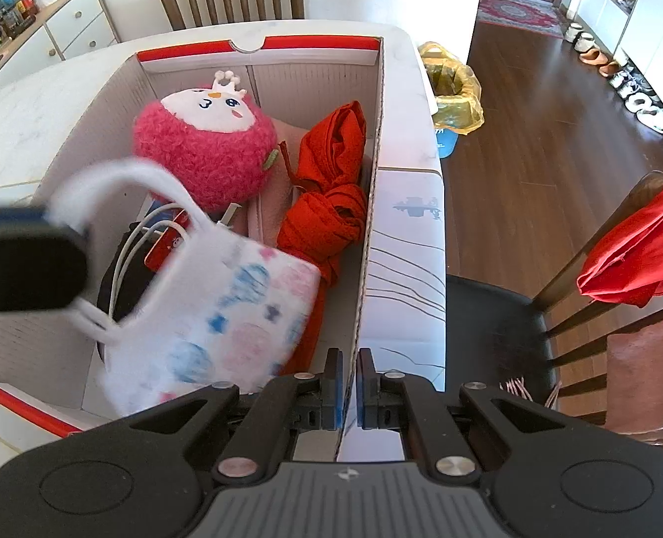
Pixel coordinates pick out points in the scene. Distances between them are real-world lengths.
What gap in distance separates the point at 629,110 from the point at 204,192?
220.0 centimetres

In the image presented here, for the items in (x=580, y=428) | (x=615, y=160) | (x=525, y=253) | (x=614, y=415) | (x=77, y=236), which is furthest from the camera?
(x=615, y=160)

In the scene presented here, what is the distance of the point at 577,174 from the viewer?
1.186 metres

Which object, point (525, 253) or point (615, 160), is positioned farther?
point (615, 160)

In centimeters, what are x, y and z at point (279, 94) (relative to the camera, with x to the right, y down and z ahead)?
(-4.2, -13.9, 27.2)

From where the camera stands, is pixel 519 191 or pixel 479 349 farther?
pixel 519 191

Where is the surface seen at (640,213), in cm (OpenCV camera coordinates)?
(33.0, -6.0, 29.3)

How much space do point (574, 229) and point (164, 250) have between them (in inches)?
50.55

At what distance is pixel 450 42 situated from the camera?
1049 mm

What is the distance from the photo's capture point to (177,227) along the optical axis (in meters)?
0.203

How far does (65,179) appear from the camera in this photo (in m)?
0.199

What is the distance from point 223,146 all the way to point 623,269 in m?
0.412

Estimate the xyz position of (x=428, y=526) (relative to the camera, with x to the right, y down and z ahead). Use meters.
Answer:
(0.013, 0.036, 0.041)

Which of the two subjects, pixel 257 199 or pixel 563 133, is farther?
pixel 563 133

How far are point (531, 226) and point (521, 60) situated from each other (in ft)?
3.655

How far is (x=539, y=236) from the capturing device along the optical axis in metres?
1.072

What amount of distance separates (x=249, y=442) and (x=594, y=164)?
1.652 metres

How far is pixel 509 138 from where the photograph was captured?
1.276m

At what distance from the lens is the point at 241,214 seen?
0.761 ft

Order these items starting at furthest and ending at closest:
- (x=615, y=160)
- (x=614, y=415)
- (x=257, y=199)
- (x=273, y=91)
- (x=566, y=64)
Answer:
1. (x=566, y=64)
2. (x=615, y=160)
3. (x=614, y=415)
4. (x=273, y=91)
5. (x=257, y=199)

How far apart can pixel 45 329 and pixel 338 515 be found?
0.235m

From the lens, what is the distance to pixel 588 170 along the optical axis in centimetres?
119.6

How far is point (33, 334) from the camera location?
0.174m
